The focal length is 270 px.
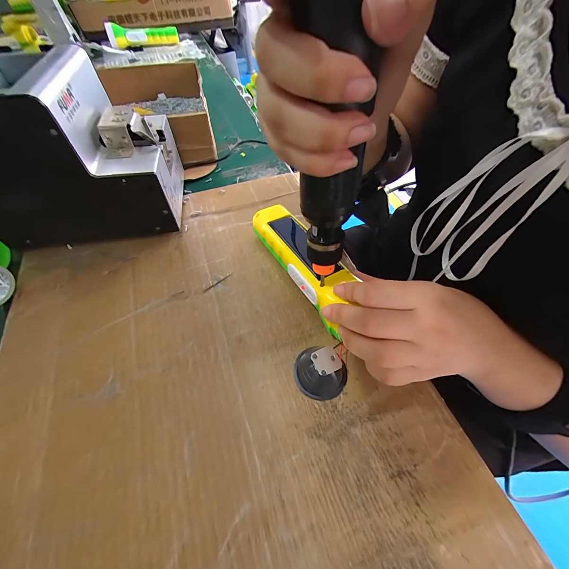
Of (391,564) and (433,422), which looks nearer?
(391,564)

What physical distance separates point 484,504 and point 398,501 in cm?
5.6

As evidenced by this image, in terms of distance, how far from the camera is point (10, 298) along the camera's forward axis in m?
0.26

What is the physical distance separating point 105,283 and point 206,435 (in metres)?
0.19

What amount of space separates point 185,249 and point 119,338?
0.11 meters

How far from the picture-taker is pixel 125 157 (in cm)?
26.4

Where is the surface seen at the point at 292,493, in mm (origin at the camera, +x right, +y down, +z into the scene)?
(5, 139, 178)

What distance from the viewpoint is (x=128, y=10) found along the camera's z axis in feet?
2.26

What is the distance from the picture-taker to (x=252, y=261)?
29.5 centimetres

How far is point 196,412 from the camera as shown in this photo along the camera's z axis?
0.20 m

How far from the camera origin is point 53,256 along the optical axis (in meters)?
0.29

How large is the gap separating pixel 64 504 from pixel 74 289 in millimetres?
182

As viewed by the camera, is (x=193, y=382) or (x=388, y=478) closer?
(x=388, y=478)

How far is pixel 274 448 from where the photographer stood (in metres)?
0.19

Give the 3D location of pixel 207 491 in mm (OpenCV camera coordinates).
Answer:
(-51, 138, 178)

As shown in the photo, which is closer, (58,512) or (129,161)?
(58,512)

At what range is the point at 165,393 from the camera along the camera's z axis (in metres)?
0.21

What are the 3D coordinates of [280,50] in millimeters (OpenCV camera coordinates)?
(-1, -92, 105)

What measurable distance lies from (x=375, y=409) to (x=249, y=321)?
0.13 m

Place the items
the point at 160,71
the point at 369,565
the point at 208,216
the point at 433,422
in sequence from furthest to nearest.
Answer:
the point at 160,71 > the point at 208,216 > the point at 433,422 > the point at 369,565

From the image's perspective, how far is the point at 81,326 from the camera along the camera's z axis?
0.809 feet

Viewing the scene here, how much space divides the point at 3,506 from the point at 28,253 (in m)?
0.24

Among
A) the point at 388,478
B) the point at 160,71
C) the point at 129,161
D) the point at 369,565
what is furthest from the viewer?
the point at 160,71
